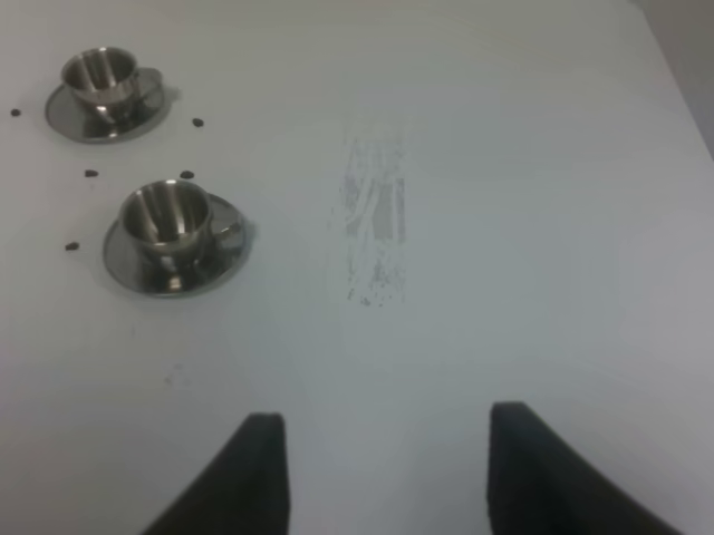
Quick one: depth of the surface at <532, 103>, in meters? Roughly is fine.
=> 0.56 m.
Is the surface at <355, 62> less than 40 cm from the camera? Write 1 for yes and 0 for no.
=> 0
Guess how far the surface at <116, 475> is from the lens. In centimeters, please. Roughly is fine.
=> Roughly 36 cm from the viewpoint.
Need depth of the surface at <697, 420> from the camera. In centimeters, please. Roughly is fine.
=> Somewhere near 38 cm.
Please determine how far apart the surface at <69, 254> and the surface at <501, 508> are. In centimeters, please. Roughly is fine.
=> 40 cm or so.
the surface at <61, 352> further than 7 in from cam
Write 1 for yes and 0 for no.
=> 1
